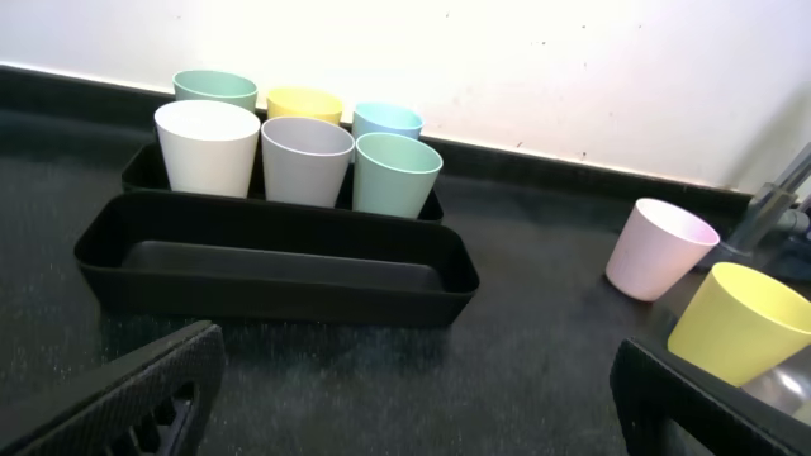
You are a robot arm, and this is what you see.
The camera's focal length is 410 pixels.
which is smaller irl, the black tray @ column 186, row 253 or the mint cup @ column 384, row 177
the mint cup

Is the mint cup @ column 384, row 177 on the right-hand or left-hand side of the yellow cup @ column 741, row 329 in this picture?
left

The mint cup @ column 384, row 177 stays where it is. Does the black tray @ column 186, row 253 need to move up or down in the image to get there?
up

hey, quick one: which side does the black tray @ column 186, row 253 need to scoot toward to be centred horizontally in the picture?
right

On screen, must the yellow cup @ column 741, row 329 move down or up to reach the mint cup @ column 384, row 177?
up

